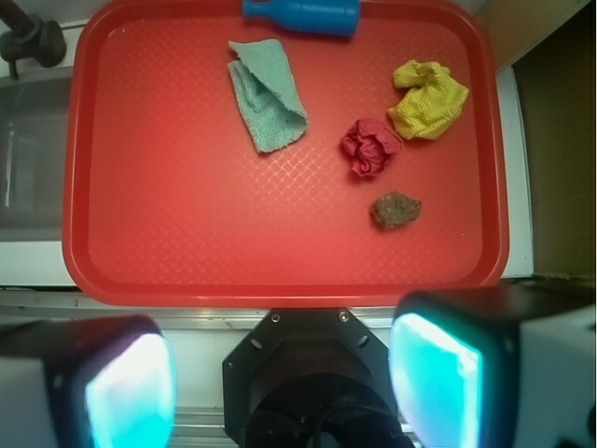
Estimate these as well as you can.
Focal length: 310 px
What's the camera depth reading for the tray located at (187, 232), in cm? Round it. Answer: 28
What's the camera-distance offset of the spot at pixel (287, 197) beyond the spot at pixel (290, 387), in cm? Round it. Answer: 11
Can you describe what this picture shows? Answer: A gripper is over a red tray that holds a teal cloth, crumpled yellow and red pieces, a brown lump and a blue bottle.
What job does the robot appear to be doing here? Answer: Picking up or sorting objects
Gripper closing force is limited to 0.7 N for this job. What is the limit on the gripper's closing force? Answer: The closing force is limited to 0.7 N.
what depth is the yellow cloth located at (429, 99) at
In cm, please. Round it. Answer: 26
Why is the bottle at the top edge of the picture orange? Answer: It's blue, not orange.
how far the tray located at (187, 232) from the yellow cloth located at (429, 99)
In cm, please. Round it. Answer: 24
